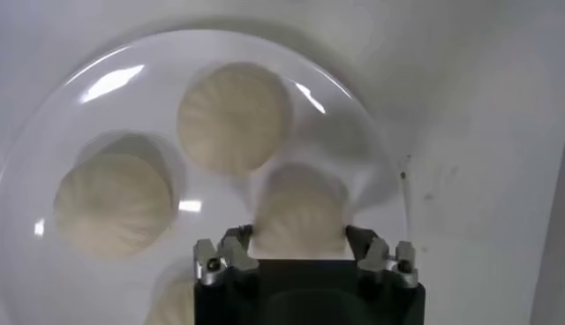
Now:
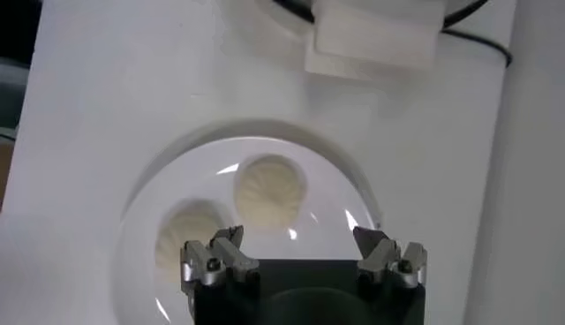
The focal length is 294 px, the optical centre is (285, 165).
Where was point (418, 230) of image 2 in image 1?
[461, 183]
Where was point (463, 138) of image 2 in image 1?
[537, 45]
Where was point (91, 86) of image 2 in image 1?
out of view
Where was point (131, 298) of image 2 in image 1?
[30, 272]
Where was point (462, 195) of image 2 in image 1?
[531, 133]
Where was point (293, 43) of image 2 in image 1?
out of view
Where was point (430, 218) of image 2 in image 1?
[480, 167]
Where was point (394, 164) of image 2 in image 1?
[426, 85]
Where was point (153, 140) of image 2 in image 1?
[63, 45]
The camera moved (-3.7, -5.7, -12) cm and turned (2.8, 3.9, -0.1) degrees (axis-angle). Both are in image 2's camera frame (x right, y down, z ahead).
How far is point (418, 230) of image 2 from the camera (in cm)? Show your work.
Same point in image 1: (461, 183)
Lens distortion: small
With the camera's turn undone = (461, 183) rotated by (-2.8, -3.9, 0.1) degrees = (435, 197)
Parallax in y = 197 - 230 = -33 px
Pixels from centre = 197 - 165 = 32 px
Depth = (focal length * move down - pixels from centre * move ahead) / parallax = (294 * (-5.7) - 32 * (-12)) / (-33) = (-1675.8 - (-384)) / (-33) = -1291.8 / (-33) = 39.1 cm
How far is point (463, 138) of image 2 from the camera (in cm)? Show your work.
Same point in image 1: (537, 45)
Lens distortion: small
With the camera's turn undone = (537, 45) rotated by (-2.8, -3.9, 0.1) degrees = (500, 68)
Parallax in y = 68 - 138 = -70 px
Pixels from centre = 68 - 165 = -97 px
Depth = (focal length * move down - pixels from centre * move ahead) / parallax = (294 * (-5.7) - (-97) * (-12)) / (-70) = (-1675.8 - 1164) / (-70) = -2839.8 / (-70) = 40.6 cm
